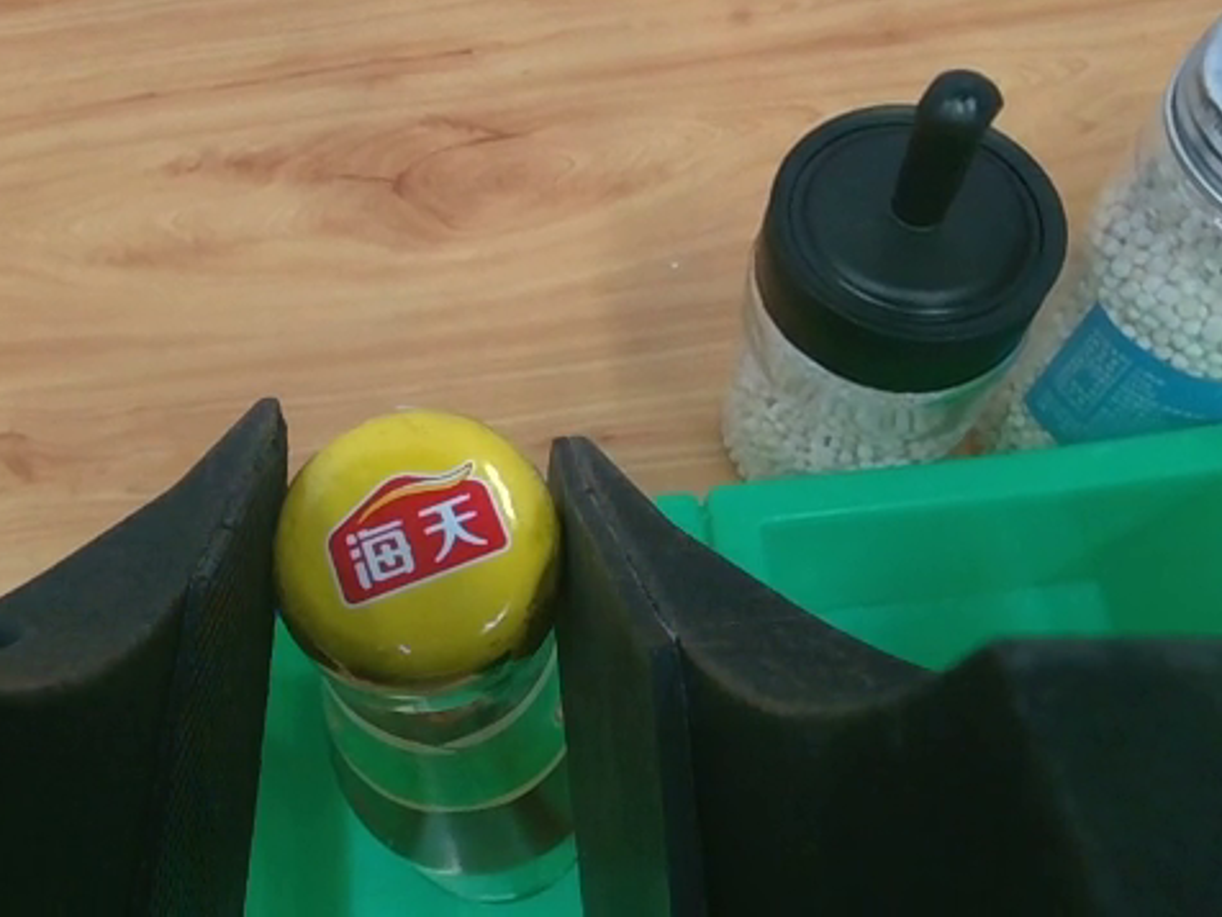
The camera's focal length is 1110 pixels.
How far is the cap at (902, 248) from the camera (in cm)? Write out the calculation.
Physical size ≈ 6.5 cm
Opposite edges: (770, 315), (1046, 177)
Apparent size = √((1046 - 770)² + (315 - 177)²) = 309 px
Depth = focal length × physical size / apparent size = 1110 × 6.5 / 309 = 23.3 cm
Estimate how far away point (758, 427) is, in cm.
29.2
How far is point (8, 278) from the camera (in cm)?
39.6
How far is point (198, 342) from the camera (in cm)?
37.2
